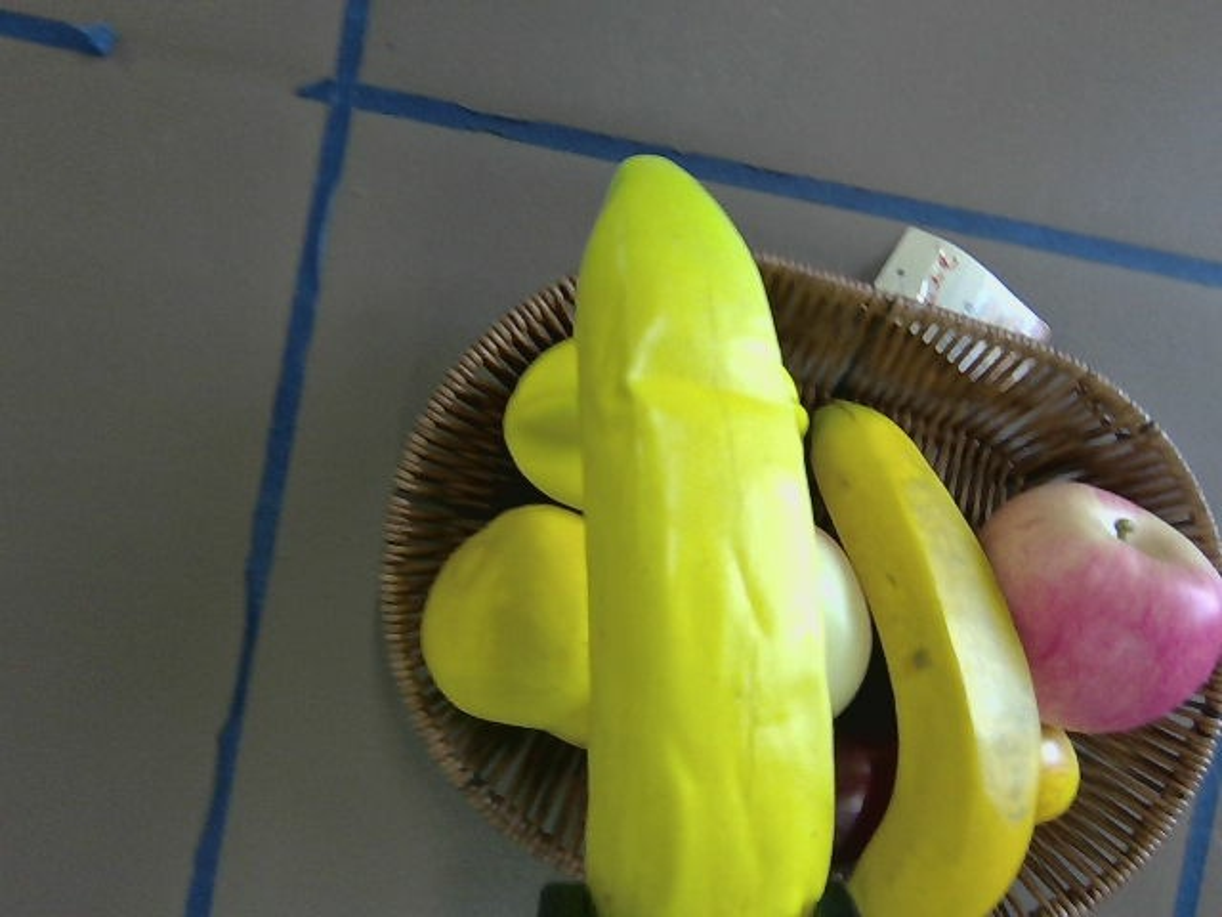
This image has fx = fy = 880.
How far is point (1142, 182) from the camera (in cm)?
37.1
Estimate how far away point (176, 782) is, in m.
0.359
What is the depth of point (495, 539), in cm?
29.8
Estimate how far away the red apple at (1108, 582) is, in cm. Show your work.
Real size ≈ 7.8 cm
Opposite edges: (1074, 482), (1155, 719)
Size in the image = √((1155 − 1074)² + (719 − 482)²) = 250 px
Depth = focal length × real size ÷ size in the image = 880 × 7.8 ÷ 250 = 27.5 cm
